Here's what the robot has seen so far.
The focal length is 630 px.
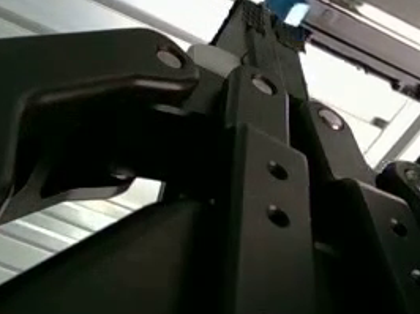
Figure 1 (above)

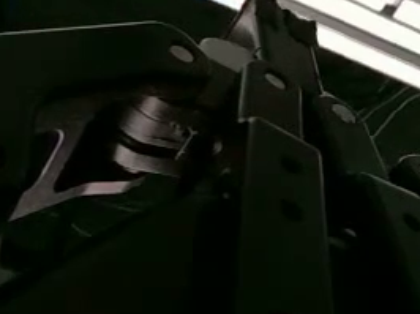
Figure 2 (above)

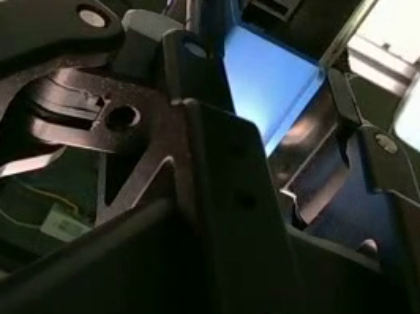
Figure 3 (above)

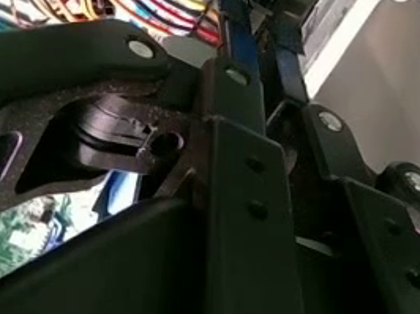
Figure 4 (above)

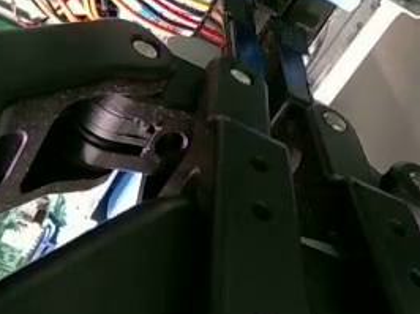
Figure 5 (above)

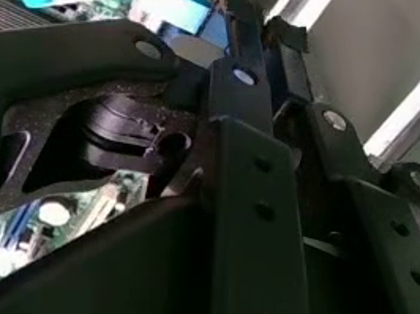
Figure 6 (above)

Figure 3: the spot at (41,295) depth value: 7 cm.
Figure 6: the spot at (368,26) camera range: 28 cm.
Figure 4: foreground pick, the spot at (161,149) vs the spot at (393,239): The spot at (393,239).
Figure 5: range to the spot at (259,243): 8 cm.
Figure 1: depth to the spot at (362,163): 12 cm.
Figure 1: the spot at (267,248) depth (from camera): 8 cm.
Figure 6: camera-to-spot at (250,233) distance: 8 cm.
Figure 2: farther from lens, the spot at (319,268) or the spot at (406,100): The spot at (406,100).
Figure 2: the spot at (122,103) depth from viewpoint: 11 cm.
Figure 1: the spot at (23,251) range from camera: 54 cm.
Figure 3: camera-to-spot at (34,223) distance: 182 cm.
